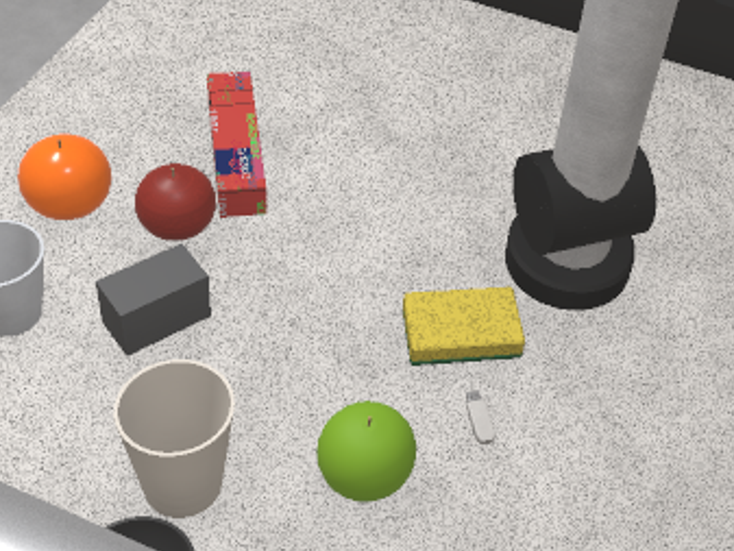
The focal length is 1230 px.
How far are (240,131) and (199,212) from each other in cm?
12.7

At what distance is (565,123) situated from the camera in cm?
107.2

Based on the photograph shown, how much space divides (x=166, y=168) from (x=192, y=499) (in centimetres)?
33.9

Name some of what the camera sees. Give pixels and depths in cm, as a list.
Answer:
- box [236, 144]: 126.7 cm
- cup [173, 423]: 104.5 cm
- sponge [462, 325]: 114.2 cm

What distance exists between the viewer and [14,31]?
263.8 centimetres

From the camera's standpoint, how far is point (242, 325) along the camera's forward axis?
1.167 meters

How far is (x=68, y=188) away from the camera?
1191mm

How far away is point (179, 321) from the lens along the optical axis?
115.0 cm

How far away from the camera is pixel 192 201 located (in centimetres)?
118.6

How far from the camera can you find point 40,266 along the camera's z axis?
1.107 metres

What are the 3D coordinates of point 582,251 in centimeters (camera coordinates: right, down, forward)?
(20.5, -2.3, 116.3)

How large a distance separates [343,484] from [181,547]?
131mm

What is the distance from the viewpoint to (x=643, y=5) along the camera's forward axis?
3.083ft

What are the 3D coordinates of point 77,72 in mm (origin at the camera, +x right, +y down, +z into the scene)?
(-314, -224, 1389)
